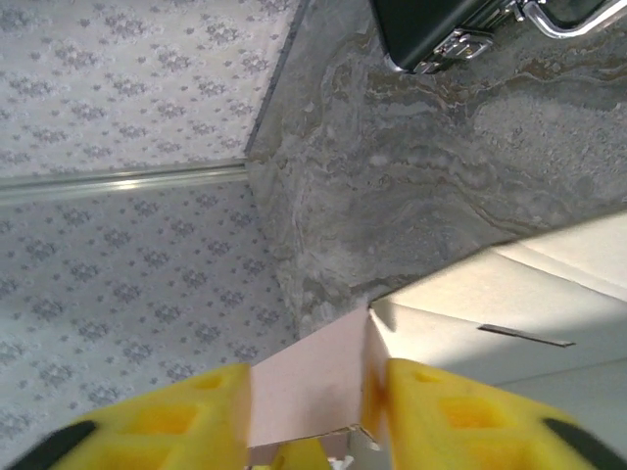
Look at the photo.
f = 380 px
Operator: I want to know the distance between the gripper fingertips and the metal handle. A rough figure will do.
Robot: 26 cm
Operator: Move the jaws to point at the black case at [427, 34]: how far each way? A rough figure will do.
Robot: right 8 cm, up 9 cm
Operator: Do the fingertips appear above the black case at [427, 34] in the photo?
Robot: no
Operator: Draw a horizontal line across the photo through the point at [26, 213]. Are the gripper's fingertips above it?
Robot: no
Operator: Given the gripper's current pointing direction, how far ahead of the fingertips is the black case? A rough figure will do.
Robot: 23 cm
